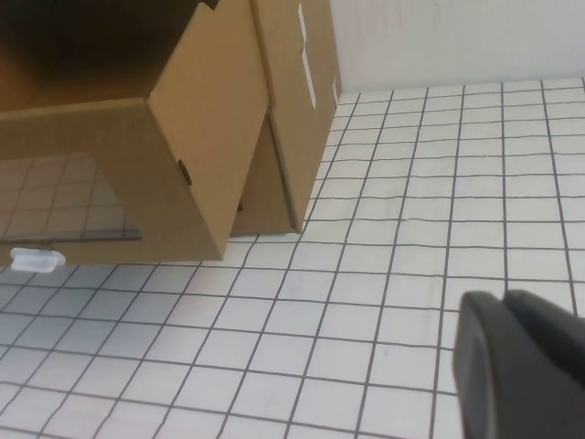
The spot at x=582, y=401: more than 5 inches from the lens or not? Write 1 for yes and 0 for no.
0
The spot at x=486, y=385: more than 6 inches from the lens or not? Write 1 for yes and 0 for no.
0
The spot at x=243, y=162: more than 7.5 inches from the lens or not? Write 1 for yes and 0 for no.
1
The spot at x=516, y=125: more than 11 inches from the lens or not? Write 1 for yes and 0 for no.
1
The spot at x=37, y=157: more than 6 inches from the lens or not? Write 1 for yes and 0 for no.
1
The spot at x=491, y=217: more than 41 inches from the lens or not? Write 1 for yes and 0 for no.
0
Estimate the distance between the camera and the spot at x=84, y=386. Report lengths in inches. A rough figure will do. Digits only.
18
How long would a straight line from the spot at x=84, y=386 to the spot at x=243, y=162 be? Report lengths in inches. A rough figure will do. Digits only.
9
